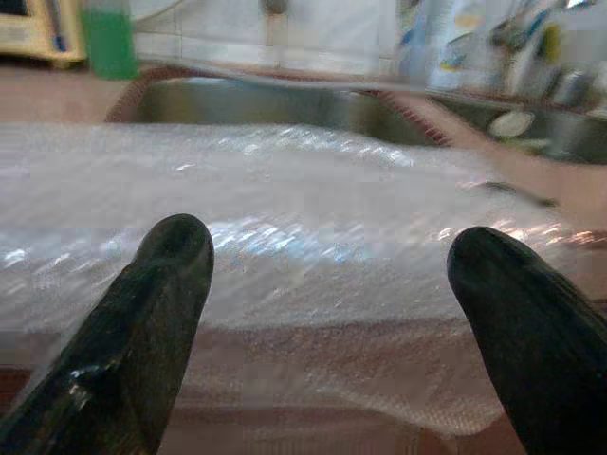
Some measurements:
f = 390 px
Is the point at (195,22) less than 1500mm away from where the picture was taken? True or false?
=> True.
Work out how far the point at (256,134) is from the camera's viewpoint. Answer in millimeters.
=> 361
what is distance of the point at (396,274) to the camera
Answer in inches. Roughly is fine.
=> 11
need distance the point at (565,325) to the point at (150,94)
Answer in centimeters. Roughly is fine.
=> 62
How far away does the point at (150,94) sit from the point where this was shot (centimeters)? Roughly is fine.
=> 57
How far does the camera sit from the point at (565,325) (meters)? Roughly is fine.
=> 0.06
